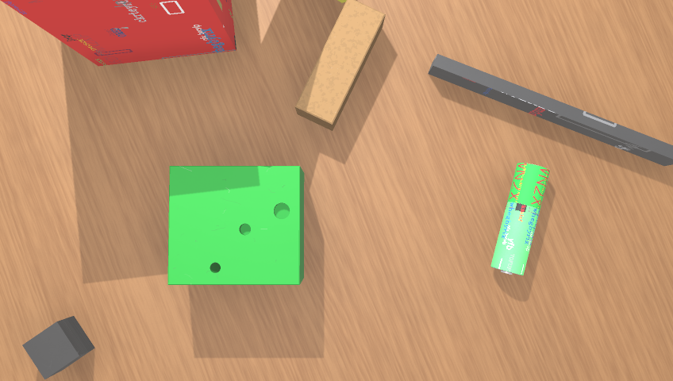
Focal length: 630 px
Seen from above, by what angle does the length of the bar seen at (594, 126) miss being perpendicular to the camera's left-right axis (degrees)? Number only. 71
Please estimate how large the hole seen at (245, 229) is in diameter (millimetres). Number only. 7
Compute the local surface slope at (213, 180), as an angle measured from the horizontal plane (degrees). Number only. 0
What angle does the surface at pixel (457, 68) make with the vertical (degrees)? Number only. 90
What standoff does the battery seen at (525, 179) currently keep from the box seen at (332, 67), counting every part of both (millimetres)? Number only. 118
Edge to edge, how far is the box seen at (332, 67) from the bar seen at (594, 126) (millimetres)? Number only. 40
